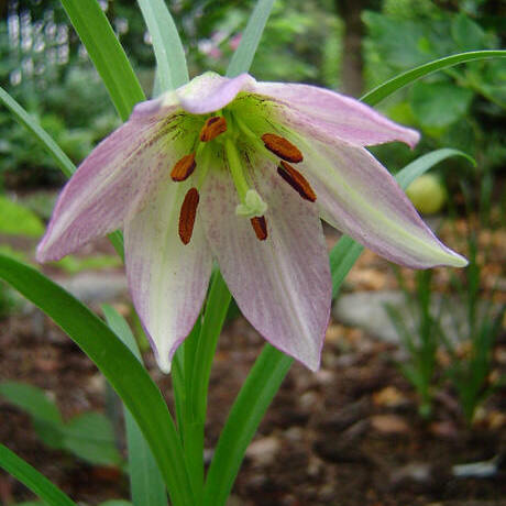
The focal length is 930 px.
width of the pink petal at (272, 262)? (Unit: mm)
26
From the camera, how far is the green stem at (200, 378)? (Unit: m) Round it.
0.23
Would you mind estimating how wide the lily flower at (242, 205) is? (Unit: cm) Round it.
9
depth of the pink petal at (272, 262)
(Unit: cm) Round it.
23
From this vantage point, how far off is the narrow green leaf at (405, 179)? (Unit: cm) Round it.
25
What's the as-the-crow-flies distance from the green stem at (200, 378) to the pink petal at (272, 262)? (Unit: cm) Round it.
3
